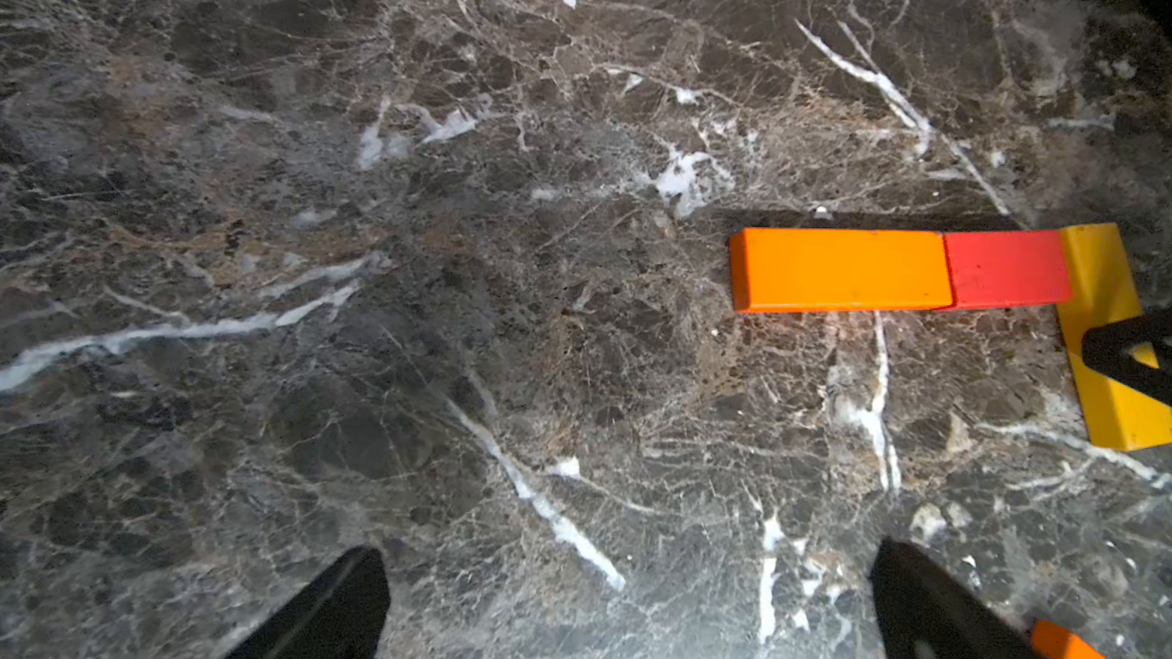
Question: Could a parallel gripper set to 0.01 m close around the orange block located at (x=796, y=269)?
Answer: No

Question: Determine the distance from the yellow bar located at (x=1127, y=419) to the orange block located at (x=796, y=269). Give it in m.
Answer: 0.158 m

